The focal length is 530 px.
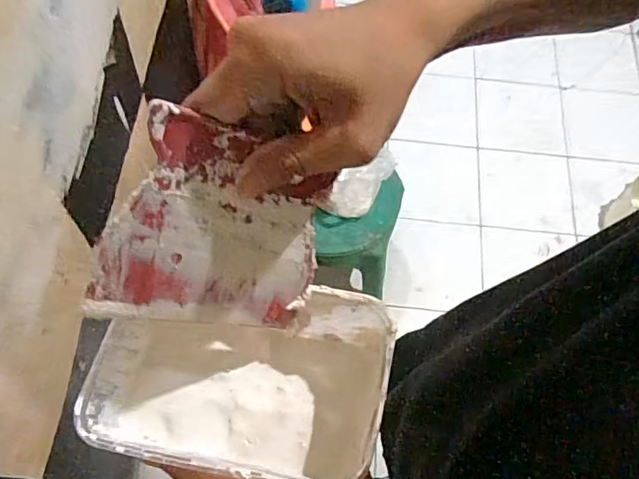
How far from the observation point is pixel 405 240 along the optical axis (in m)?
1.60

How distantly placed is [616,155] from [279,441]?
2.13 meters

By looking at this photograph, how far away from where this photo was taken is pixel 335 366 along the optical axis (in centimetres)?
33.5

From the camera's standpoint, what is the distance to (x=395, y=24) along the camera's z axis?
0.28 metres

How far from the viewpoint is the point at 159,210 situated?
25.4cm

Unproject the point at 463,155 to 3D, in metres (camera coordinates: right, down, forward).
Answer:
(0.455, -0.252, 1.742)

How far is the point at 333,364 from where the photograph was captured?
1.103 feet

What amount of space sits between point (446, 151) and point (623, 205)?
557 millimetres

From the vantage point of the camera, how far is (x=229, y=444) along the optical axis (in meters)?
0.31

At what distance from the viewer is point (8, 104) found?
661 mm

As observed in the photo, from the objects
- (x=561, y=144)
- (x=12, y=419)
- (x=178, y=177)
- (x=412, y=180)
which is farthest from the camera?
(x=561, y=144)

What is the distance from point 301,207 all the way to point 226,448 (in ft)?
0.50

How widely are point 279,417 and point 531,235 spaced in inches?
59.50

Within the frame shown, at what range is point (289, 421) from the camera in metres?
0.31

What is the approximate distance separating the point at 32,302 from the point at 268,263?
58.0 cm

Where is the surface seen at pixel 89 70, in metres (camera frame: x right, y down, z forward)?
(-0.371, -0.264, 0.889)

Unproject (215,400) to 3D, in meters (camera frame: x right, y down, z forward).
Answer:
(-0.067, 0.104, 0.323)

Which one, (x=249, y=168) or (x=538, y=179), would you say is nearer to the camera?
(x=249, y=168)

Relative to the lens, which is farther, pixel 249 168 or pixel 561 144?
pixel 561 144

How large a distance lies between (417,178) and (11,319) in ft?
4.17

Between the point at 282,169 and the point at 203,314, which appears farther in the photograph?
the point at 203,314

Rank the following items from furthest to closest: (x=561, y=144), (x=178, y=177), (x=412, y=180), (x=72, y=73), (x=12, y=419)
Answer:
(x=561, y=144) → (x=412, y=180) → (x=72, y=73) → (x=12, y=419) → (x=178, y=177)

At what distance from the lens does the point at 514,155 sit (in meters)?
1.78
